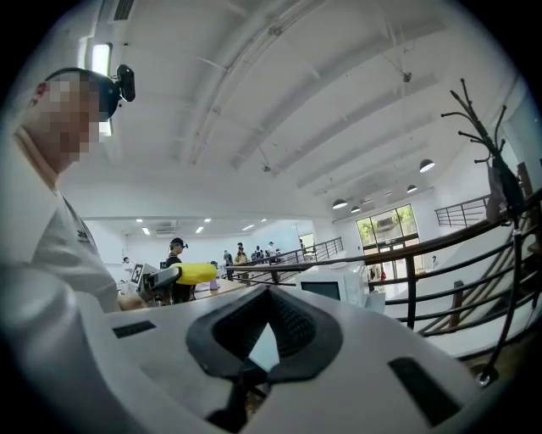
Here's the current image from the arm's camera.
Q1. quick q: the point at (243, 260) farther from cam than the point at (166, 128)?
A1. Yes.

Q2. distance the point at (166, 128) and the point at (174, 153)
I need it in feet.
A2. Approx. 2.0 ft.

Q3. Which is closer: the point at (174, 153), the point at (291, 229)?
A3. The point at (174, 153).

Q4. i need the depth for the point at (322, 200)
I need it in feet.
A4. Approx. 19.3 ft.

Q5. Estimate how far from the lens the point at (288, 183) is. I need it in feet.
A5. Approx. 14.6 ft.

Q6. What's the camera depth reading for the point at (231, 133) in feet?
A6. Approx. 6.9 ft.

